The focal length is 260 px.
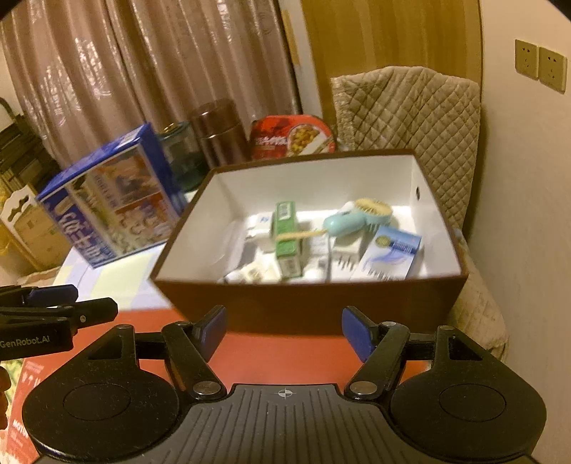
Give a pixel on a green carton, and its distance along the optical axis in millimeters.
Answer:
(287, 228), 377 millimeters

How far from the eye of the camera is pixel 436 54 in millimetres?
468

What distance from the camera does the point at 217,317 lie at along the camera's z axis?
112 mm

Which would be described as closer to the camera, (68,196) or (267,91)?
(68,196)

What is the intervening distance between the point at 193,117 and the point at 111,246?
1.068 feet

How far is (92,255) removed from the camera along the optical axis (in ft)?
1.610

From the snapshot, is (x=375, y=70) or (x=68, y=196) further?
(x=375, y=70)

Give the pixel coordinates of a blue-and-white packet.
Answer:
(393, 253)

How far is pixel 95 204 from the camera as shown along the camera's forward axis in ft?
1.351

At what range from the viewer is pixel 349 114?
548mm

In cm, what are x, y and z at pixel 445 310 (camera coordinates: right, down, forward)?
(17.1, 6.6, 24.2)

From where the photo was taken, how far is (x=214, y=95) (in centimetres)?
123.4

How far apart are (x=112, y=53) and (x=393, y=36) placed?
1.424 m

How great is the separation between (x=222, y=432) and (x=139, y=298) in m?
0.462

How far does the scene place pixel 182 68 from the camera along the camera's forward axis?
116.0 cm

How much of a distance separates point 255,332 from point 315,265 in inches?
4.81

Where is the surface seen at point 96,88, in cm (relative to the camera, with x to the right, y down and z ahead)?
(-112.2, -95.1, 109.7)

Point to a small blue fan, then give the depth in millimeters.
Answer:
(353,218), 371 millimeters

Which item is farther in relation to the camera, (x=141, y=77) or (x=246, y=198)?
(x=141, y=77)

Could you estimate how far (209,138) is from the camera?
0.526 m
